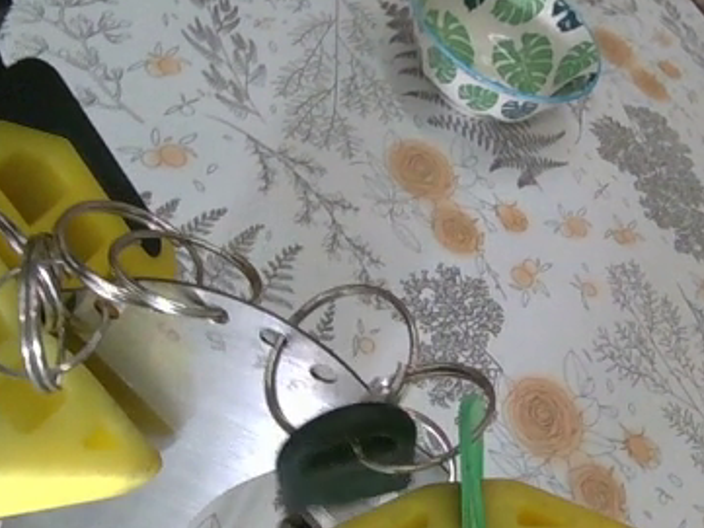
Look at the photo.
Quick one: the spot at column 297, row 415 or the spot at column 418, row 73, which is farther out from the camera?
The spot at column 418, row 73
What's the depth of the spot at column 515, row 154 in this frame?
44.7 cm
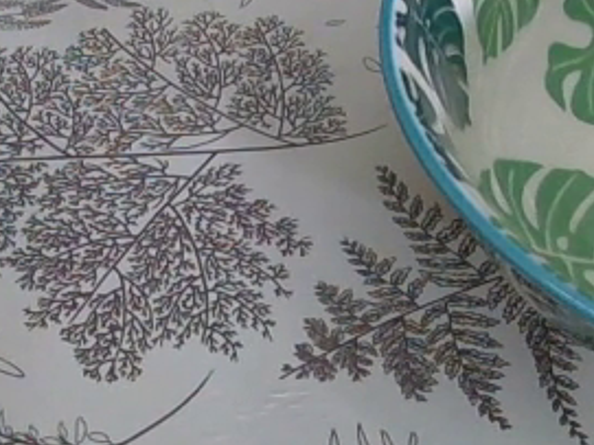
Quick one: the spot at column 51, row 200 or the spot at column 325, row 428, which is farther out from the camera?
The spot at column 51, row 200
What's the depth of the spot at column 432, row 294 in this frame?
17.7 cm
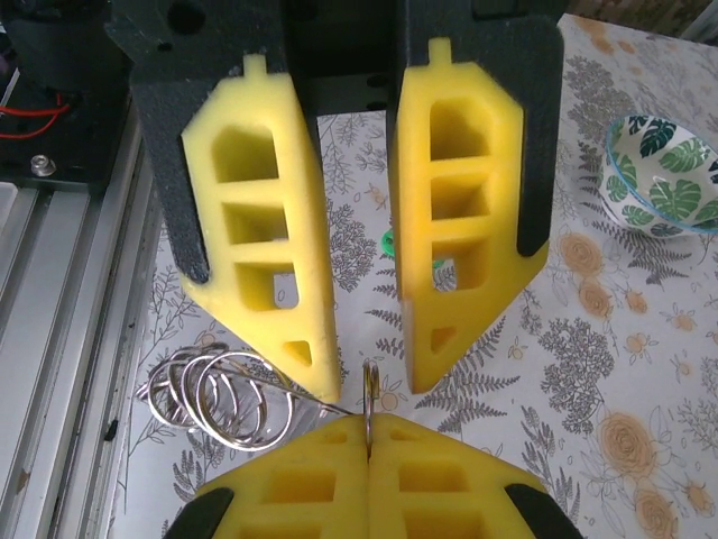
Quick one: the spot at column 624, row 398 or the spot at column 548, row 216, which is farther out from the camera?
The spot at column 624, row 398
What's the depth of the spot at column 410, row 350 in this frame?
8.9 cm
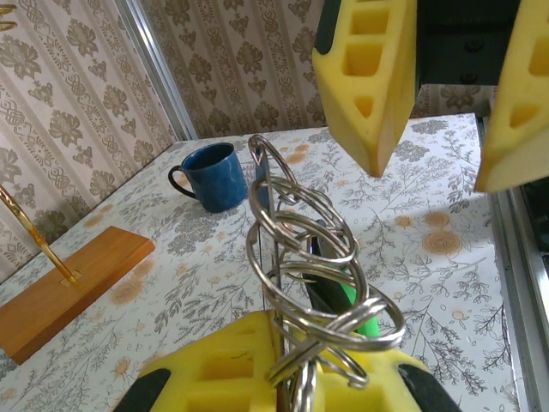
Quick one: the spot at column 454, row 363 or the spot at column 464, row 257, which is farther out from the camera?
The spot at column 464, row 257
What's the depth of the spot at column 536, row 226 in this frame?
35.3 cm
